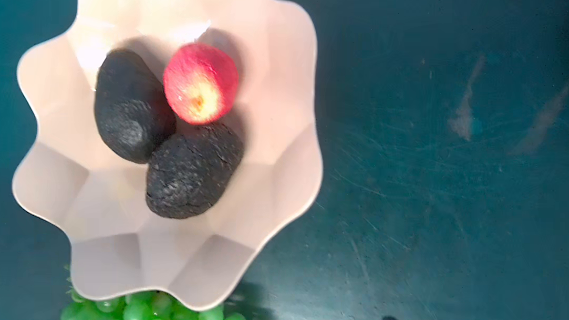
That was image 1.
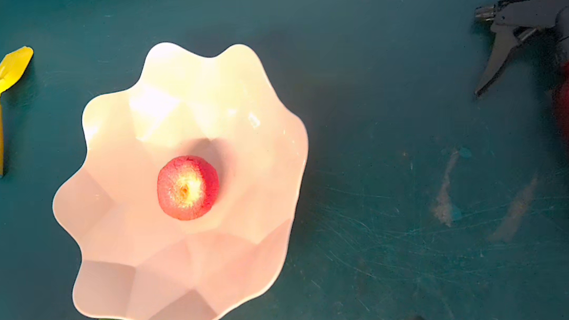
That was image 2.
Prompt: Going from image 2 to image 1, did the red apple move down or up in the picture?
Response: Up

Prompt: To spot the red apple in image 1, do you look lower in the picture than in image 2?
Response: No

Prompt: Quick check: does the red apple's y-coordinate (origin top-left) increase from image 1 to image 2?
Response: Yes

